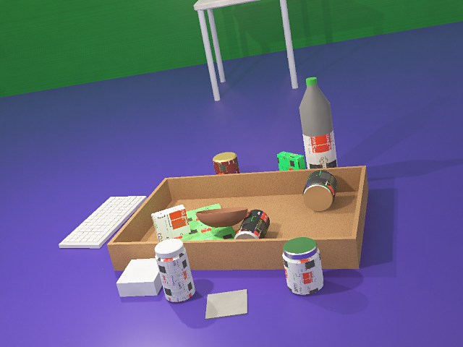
Taking the tile at column 226, row 304 as the reference, the keyboard at column 103, row 223 is farther away by 46 centimetres.
Taking the spot at column 171, row 270 as the reference, the spot at column 270, row 228 is farther away by 27 centimetres.
Taking the bottle at column 317, row 128 as the reference, the spot at column 271, row 130 is farther away by 63 centimetres.
Taking the spot at column 193, row 306 as the reference, the spot at column 33, row 74 is farther away by 261 centimetres.
Taking the spot at column 307, row 290 as the reference, the spot at column 10, row 75 is farther away by 267 centimetres.
The z-distance from the camera to the box at column 139, row 279 is 132 centimetres.
